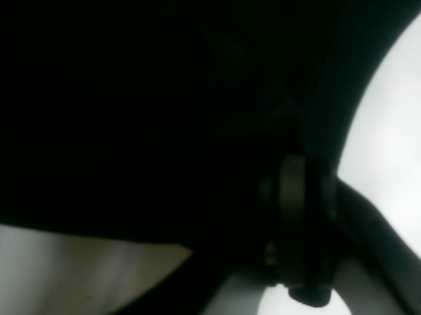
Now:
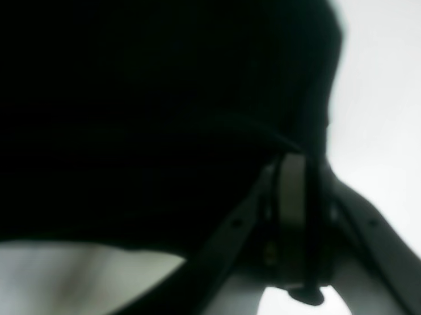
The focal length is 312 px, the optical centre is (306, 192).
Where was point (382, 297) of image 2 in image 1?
on the gripper
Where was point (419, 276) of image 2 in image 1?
on the gripper
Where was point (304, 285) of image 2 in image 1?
on the gripper
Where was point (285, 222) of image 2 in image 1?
moved
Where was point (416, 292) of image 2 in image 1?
on the gripper
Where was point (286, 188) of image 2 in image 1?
on the gripper
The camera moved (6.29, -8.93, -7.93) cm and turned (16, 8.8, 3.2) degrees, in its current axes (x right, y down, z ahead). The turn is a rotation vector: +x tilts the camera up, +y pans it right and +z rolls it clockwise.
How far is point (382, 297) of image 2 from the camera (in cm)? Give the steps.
Match in image 1: it moves with the camera, so can't triangulate
Depth by eye ~ 6.5 cm
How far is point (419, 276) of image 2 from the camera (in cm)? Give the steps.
Match in image 1: it moves with the camera, so can't triangulate
Depth by eye ~ 6.4 cm
